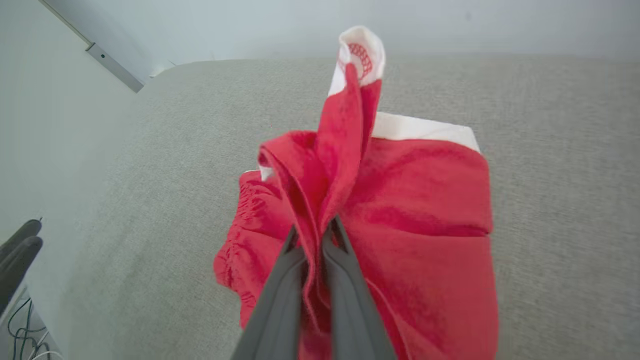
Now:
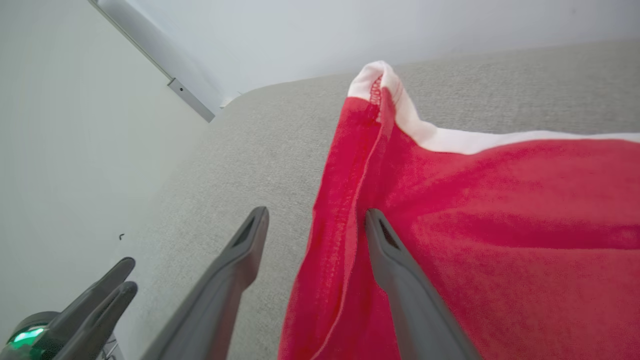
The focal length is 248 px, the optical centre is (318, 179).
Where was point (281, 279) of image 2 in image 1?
[186, 252]
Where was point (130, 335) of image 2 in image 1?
[54, 312]
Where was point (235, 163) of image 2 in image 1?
[152, 146]
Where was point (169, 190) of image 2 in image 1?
[87, 172]
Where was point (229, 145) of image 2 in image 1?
[148, 127]
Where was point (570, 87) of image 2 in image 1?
[420, 94]
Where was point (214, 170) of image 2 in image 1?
[132, 152]
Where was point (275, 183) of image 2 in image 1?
[187, 167]
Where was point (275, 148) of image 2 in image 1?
[190, 133]
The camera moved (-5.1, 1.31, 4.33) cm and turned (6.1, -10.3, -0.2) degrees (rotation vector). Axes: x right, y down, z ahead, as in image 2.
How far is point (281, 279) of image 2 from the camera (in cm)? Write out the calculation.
Same point in image 1: (186, 252)
Lens distortion: small
With the camera's turn undone = (186, 252) rotated by (-6.1, 10.3, 0.2) degrees = (235, 275)
Disparity in x = 235 - 281 = -46 px
Pixels from centre = 235 - 318 = -83 px
Depth = (focal length · move right - pixels from centre · move ahead) / disparity = (248 · (-5.1) - (-83) · 4.33) / (-46) = (-1264.8 - (-359.39)) / (-46) = -905.41 / (-46) = 19.7 cm
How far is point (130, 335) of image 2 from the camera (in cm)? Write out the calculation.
Same point in image 1: (54, 312)
Lens distortion: too large to triangulate
Estimated depth ≈ 25.7 cm
